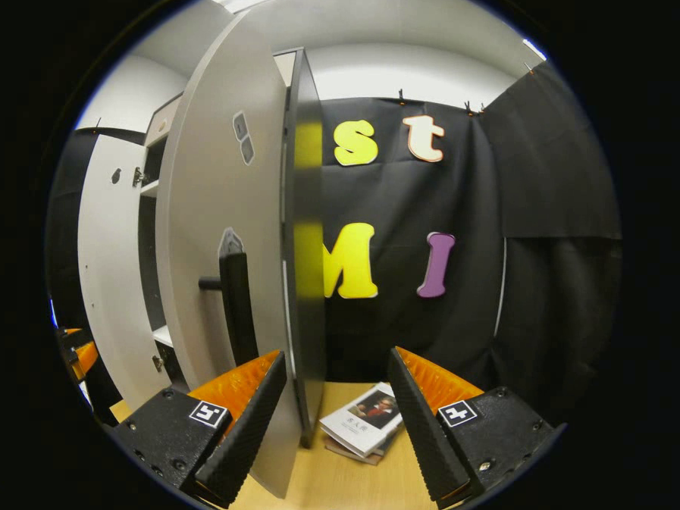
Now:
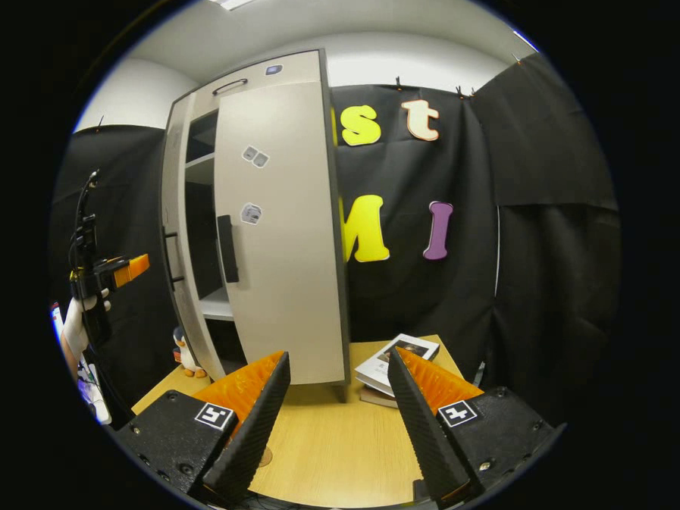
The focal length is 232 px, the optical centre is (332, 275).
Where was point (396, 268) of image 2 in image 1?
[384, 306]
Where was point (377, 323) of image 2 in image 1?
[359, 364]
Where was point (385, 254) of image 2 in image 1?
[373, 290]
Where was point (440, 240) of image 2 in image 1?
[437, 276]
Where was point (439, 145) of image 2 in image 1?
[443, 168]
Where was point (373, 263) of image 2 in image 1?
[358, 300]
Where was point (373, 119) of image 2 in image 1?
[370, 136]
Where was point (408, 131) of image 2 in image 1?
[408, 150]
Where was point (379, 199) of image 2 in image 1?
[370, 228]
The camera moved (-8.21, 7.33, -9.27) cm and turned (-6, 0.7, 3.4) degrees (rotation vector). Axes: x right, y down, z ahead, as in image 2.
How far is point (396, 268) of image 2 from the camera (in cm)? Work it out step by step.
Same point in image 1: (384, 306)
Lens distortion: small
Corrected for the turn = (384, 306) rotated by (6, -0.7, -3.4) degrees = (382, 278)
Disparity in x = 382 - 396 = -14 px
Pixels from centre = 382 - 332 = 50 px
Depth = (focal length · move right - pixels from centre · move ahead) / disparity = (232 · (-8.21) - 50 · (-9.27)) / (-14) = (-1904.72 - (-463.5)) / (-14) = -1441.22 / (-14) = 102.9 cm
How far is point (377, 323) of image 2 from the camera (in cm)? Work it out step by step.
Same point in image 1: (359, 364)
Lens distortion: too large to triangulate
Estimated depth ≈ 107.5 cm
